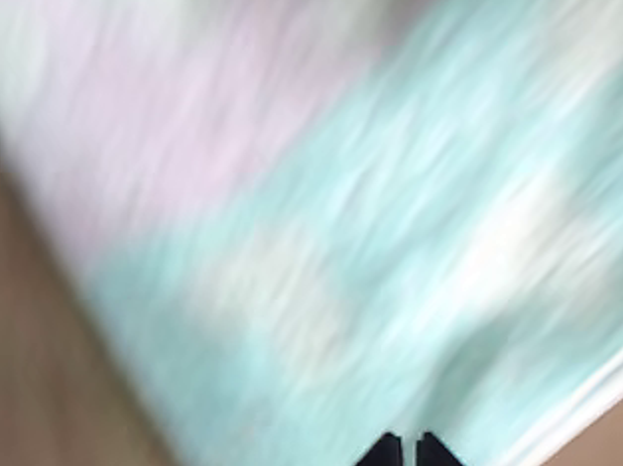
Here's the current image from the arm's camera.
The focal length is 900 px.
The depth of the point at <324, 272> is 7.3 inches.
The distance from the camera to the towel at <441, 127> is 7.4 inches.
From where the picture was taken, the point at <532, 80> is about 7.4 inches away.
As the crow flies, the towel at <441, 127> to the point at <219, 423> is 3.0 inches.
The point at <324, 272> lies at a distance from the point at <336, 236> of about 0.3 inches.
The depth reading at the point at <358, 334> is 7.1 inches.
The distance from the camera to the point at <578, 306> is 6.8 inches.
